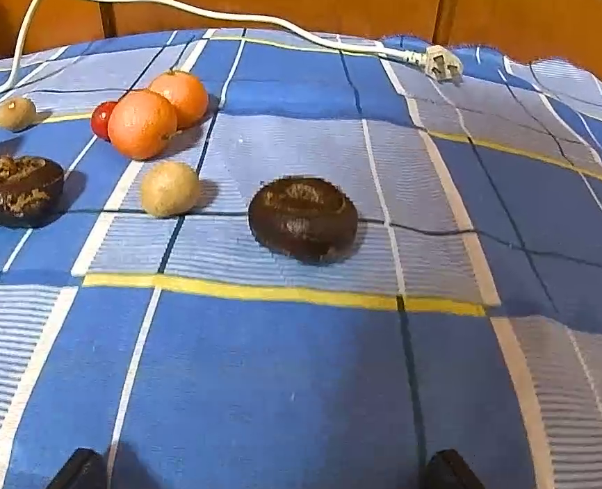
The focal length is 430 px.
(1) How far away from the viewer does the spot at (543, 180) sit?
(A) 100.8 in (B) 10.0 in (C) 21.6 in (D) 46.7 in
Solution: (B)
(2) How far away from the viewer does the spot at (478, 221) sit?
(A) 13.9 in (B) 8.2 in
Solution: (B)
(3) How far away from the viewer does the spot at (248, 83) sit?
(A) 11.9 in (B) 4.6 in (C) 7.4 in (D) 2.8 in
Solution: (A)
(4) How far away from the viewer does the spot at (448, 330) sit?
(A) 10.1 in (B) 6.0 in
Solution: (B)
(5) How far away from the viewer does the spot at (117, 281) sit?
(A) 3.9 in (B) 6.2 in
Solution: (B)
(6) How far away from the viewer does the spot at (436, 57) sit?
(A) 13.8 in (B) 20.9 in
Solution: (A)
